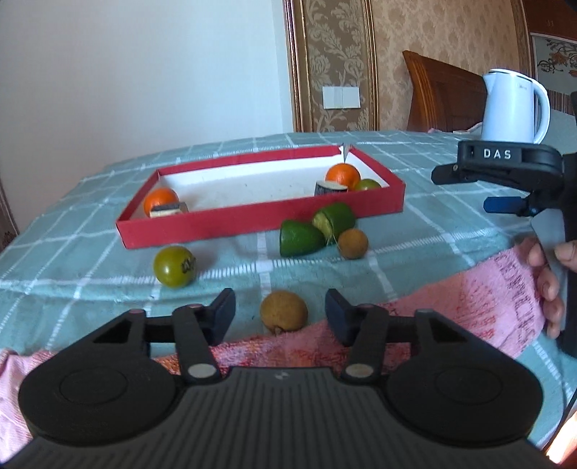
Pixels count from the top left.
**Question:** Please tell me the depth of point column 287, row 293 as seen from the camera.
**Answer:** Point column 287, row 293 lies at roughly 16.2 cm from the camera.

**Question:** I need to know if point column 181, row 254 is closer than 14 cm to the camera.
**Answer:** nope

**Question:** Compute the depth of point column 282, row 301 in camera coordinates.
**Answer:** Point column 282, row 301 lies at roughly 15.7 cm from the camera.

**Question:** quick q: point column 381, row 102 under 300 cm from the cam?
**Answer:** yep

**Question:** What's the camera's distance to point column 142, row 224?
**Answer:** Point column 142, row 224 sits 23.9 cm from the camera.

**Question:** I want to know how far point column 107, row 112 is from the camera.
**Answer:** The z-distance from the camera to point column 107, row 112 is 72.7 cm.

